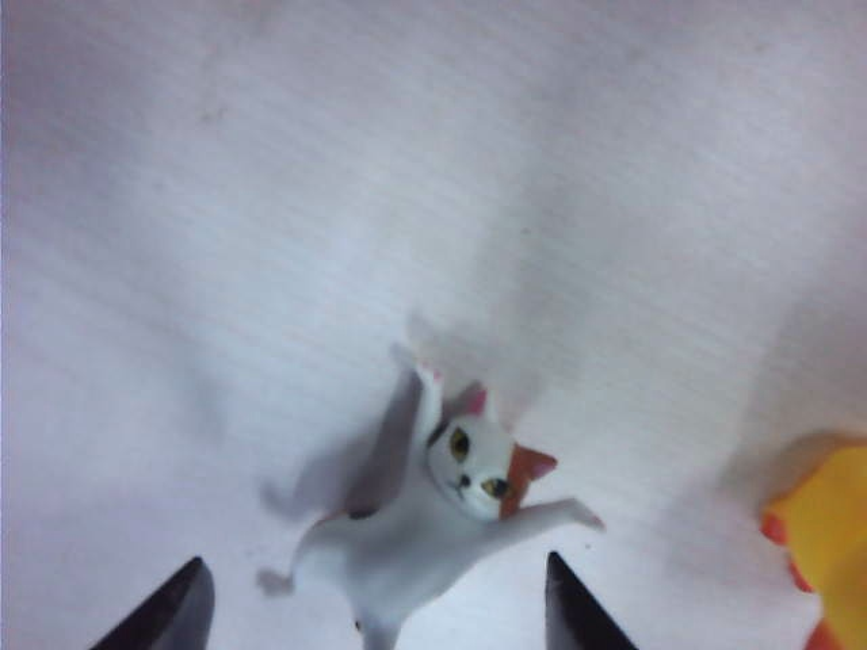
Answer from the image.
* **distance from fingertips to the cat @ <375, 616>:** 3 cm
